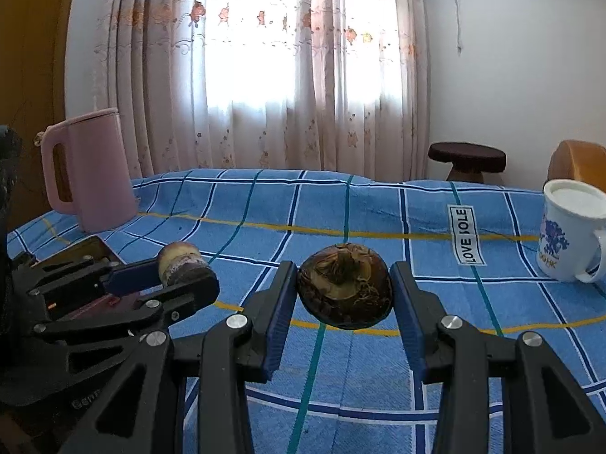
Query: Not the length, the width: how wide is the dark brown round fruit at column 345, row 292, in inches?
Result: ~1.5 in
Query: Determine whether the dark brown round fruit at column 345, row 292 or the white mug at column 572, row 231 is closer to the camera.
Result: the dark brown round fruit
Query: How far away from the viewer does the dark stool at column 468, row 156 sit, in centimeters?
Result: ~180.2 cm
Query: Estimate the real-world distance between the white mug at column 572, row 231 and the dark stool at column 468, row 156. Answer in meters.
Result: ~1.743 m
